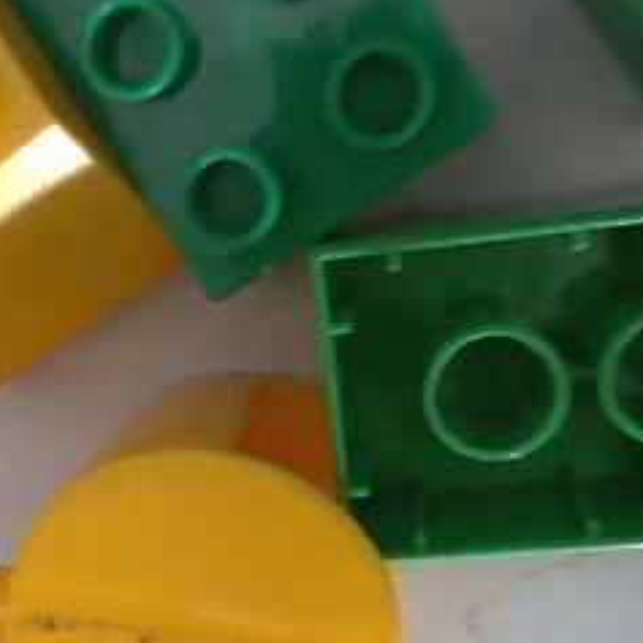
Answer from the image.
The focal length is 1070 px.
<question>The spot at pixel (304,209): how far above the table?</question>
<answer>around 0.021 meters</answer>
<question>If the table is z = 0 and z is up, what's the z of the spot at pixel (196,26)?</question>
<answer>around 0.021 meters</answer>
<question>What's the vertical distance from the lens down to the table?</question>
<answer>around 0.122 meters</answer>
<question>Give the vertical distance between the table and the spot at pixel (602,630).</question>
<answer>around 0.000 meters</answer>
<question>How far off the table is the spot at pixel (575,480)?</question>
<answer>around 0.016 meters</answer>
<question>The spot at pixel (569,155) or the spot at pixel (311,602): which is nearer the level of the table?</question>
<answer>the spot at pixel (569,155)</answer>
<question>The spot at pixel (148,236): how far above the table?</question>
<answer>around 0.016 meters</answer>
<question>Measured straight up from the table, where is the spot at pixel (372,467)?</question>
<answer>around 0.015 meters</answer>
